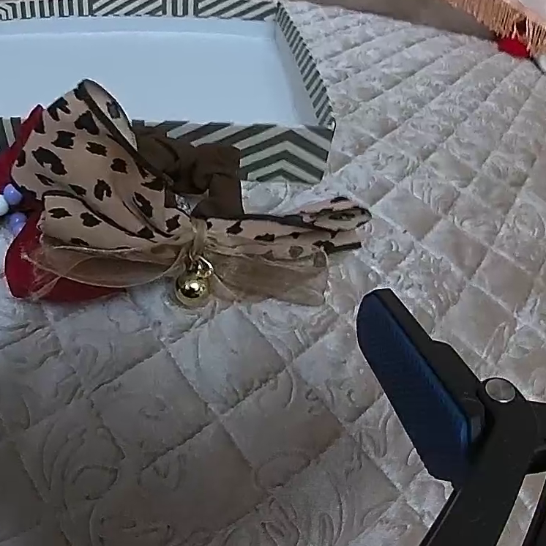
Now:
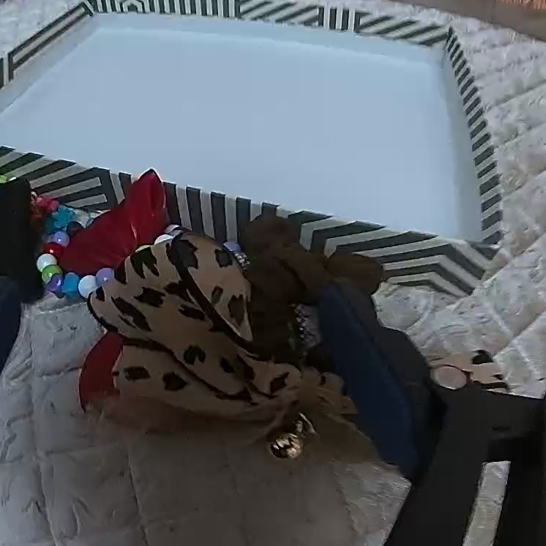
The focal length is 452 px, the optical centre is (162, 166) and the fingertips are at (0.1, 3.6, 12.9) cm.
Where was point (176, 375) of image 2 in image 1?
[89, 214]
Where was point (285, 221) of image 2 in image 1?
[153, 128]
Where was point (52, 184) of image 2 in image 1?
out of view
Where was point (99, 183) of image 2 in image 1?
out of view
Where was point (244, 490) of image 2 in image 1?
[169, 338]
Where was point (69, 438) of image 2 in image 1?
[3, 334]
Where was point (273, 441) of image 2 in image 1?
[180, 286]
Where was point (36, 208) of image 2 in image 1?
out of view
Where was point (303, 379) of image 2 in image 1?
[192, 224]
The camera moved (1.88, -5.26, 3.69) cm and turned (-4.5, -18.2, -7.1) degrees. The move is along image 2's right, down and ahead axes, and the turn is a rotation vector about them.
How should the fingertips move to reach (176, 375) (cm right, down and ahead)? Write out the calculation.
In image 1: (89, 214)
Lens distortion: too large to triangulate
Depth by eye: about 11.2 cm
Right of the camera: about 0.4 cm
Down from the camera: about 5.6 cm
Offset = (right, down, depth) - fingertips = (0.4, 5.6, 11.2) - (0.1, 3.6, 12.9) = (0.3, 2.0, -1.7) cm
Would the fingertips close on that exact spot? maybe
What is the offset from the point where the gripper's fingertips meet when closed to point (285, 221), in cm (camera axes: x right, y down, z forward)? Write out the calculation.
In image 1: (153, 128)
Lens distortion: small
Corrected for the turn = (153, 128) rotated by (4.5, 18.2, 7.1) degrees = (309, 97)
Disparity in y = 97 - 221 = -124 px
Pixels from centre = 97 - 166 = -69 px
Depth = (focal length * move down - pixels from centre * move ahead) / disparity = (452 * (-5.26) - (-69) * 3.69) / (-124) = (-2377.52 - (-254.61)) / (-124) = -2122.91 / (-124) = 17.1 cm
Right of the camera: about 4.8 cm
Down from the camera: about 2.2 cm
Offset = (right, down, depth) - fingertips = (4.8, 2.2, 17.1) - (0.1, 3.6, 12.9) = (4.7, -1.4, 4.2) cm
Would the fingertips close on that exact spot? no
